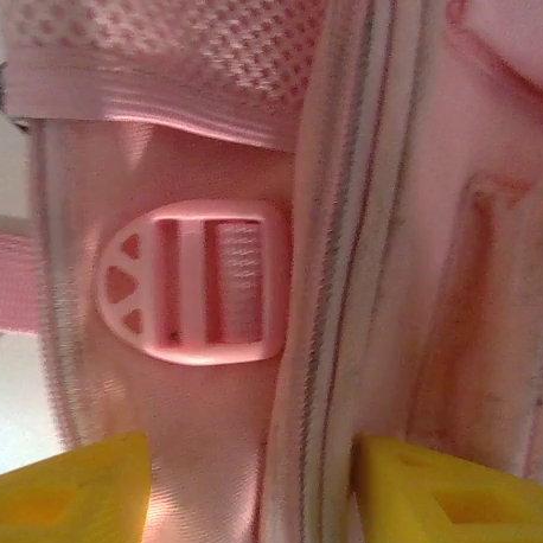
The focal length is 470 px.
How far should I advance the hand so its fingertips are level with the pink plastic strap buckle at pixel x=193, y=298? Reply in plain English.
Around 0.6 centimetres to go.

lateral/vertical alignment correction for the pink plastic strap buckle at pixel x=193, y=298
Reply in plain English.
Correction is 1.1 centimetres to the left and 3.3 centimetres up.

